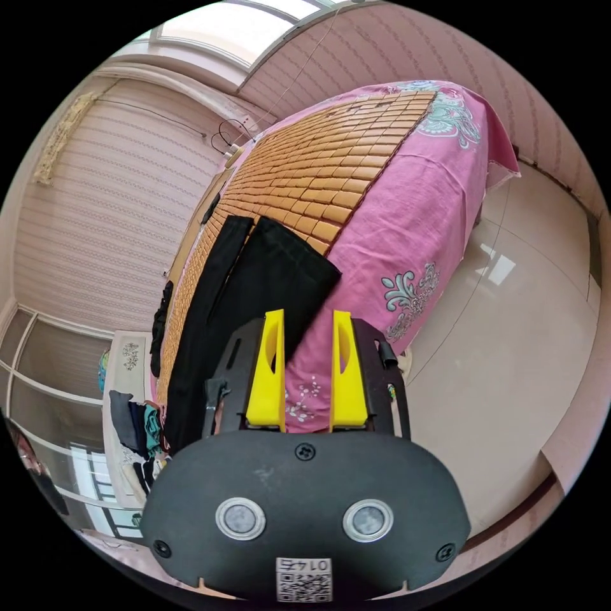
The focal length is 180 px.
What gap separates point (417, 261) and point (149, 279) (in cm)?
209.2

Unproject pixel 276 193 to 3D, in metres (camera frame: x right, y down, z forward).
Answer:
(-0.050, -0.223, 0.293)

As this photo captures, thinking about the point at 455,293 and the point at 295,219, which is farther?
the point at 455,293

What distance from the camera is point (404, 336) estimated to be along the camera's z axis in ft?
0.767

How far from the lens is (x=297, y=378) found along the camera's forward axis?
0.188 m

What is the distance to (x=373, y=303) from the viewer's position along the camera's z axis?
16.2 cm

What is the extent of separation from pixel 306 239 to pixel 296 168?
7.82 inches

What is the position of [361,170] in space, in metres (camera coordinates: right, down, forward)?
(0.071, -0.171, 0.171)

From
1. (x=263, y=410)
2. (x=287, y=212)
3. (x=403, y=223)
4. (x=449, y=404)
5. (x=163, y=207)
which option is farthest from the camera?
(x=163, y=207)

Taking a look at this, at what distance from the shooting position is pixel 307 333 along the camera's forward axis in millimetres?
184

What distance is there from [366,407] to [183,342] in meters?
0.615

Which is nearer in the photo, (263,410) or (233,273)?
(263,410)

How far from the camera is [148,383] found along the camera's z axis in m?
1.194

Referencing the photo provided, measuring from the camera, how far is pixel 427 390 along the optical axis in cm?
46.3

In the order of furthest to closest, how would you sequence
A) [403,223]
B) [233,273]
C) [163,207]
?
[163,207]
[233,273]
[403,223]

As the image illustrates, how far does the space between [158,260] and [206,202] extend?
91.7 cm

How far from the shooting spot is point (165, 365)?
79.0cm

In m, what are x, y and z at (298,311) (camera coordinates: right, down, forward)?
(-0.005, 0.000, 0.188)

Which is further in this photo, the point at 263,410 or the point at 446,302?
the point at 446,302

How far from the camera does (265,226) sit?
0.267 meters

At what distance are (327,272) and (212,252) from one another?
43.6 cm

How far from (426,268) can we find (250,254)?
0.258m

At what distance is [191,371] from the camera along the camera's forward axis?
1.291ft
